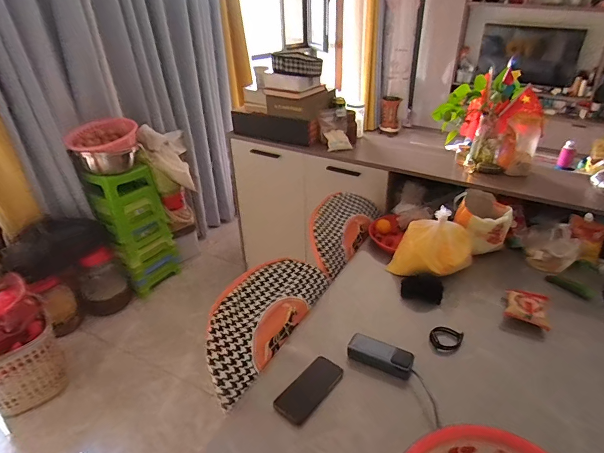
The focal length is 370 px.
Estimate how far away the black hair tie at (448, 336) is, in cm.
98.6
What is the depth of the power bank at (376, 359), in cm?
91.6
